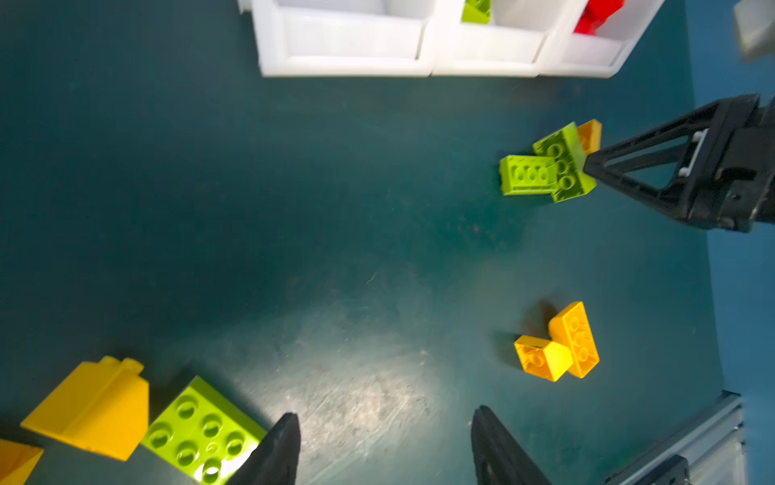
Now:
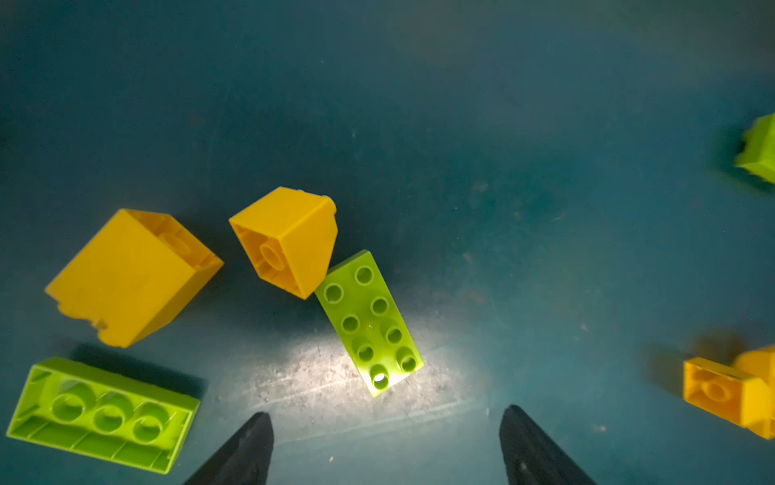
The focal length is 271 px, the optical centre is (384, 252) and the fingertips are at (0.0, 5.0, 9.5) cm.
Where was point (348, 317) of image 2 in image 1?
[182, 454]
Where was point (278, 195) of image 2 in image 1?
[75, 375]
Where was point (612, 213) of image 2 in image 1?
[415, 258]
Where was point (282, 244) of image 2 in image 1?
[69, 437]
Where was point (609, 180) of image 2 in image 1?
[403, 235]
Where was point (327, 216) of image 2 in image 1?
[129, 379]
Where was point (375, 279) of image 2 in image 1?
[199, 409]
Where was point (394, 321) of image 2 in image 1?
[233, 434]
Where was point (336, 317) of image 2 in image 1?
[171, 458]
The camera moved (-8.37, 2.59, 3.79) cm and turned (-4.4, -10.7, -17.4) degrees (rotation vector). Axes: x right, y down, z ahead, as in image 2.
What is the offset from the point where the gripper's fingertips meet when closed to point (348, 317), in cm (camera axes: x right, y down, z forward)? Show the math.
Same point in image 1: (182, 454)
Lens distortion: small
Without the rotation = (182, 454) rotated by (4.4, 10.7, 17.4) degrees = (219, 352)
Shift in x = 219 - 348 = -129 px
Pixels from centre = 219 - 384 = -165 px
Depth = (focal length * move right - pixels from centre * move ahead) / shift = (271 * (-8.37) - (-165) * 3.79) / (-129) = (-2268.27 - (-625.35)) / (-129) = -1642.92 / (-129) = 12.7 cm
Right of the camera = (x - centre x) * depth / focal length = (348 - 384) * 12.7 / 271 = -1.7 cm
Down from the camera = (y - centre y) * depth / focal length = (317 - 252) * 12.7 / 271 = 3.0 cm
Offset = (right, down, depth) - fingertips = (-1.7, 3.0, 12.7) - (0.0, 5.0, 9.5) = (-1.7, -2.0, 3.2) cm
If I closed now, would that point be between the fingertips? no
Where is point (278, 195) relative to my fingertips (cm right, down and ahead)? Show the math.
Same point in image 1: (75, 375)
Lens distortion: small
Without the rotation = (75, 375) rotated by (4.4, 10.7, 17.4) degrees = (161, 260)
Shift in x = 161 - 278 = -117 px
Pixels from centre = 161 - 384 = -223 px
Depth = (focal length * move right - pixels from centre * move ahead) / shift = (271 * (-8.37) - (-223) * 3.79) / (-117) = (-2268.27 - (-845.17)) / (-117) = -1423.1 / (-117) = 12.2 cm
Right of the camera = (x - centre x) * depth / focal length = (278 - 384) * 12.2 / 271 = -4.8 cm
Down from the camera = (y - centre y) * depth / focal length = (195 - 252) * 12.2 / 271 = -2.6 cm
Offset = (right, down, depth) - fingertips = (-4.8, -2.6, 12.2) - (0.0, 5.0, 9.5) = (-4.8, -7.6, 2.7) cm
If I closed now, would that point be between the fingertips? no
